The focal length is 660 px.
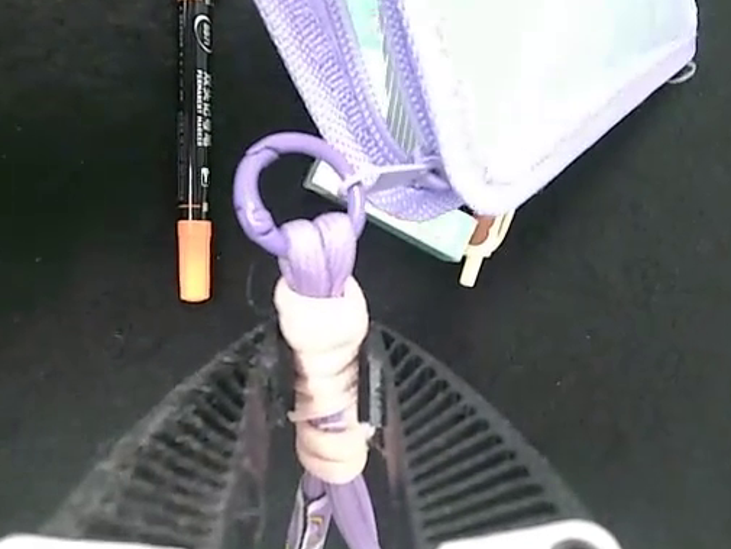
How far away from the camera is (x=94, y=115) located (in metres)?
0.209

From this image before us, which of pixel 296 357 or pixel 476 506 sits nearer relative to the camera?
pixel 476 506

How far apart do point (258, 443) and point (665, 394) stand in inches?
8.68

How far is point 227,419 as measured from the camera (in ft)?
0.343

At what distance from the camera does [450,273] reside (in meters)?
0.245

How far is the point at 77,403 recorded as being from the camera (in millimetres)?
208

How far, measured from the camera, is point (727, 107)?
282mm

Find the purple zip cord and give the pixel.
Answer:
(317, 265)

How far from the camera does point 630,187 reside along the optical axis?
0.877 ft

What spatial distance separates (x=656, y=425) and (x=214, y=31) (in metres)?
0.228

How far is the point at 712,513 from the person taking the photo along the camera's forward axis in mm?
279

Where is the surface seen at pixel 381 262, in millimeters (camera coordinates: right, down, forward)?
(6, -4, 236)

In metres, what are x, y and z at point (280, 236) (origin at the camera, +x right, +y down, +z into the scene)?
(-0.016, -0.007, 0.119)

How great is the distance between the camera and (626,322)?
0.876ft

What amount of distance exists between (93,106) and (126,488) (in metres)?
0.155

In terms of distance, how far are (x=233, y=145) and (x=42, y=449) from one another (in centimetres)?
11.3

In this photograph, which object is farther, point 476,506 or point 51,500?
point 51,500

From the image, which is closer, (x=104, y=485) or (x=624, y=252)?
(x=104, y=485)
